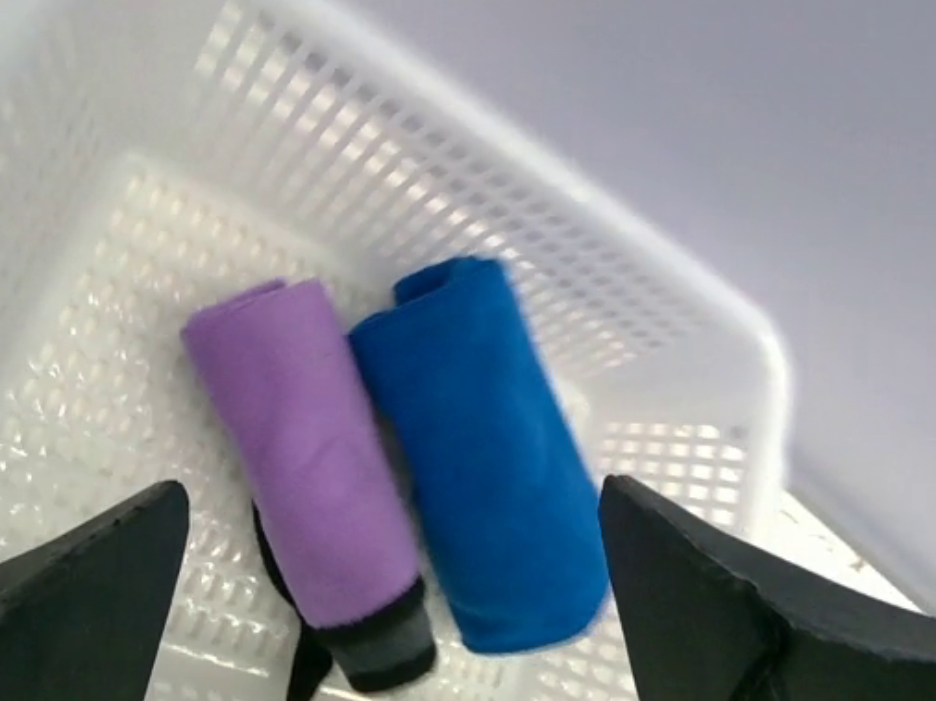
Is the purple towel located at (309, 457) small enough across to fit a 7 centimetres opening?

Yes

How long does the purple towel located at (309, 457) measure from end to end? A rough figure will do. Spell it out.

Sixteen centimetres

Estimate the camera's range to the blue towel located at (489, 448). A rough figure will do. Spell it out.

Twenty-eight centimetres

